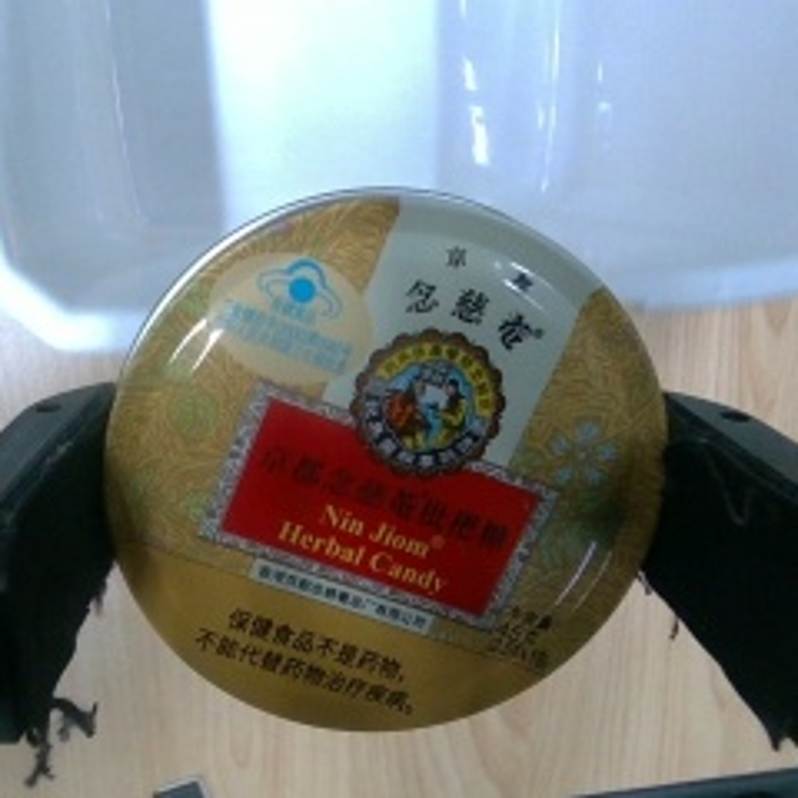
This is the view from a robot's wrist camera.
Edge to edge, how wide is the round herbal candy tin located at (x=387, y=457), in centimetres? 6.6 cm
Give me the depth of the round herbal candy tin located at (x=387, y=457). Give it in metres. 0.083 m
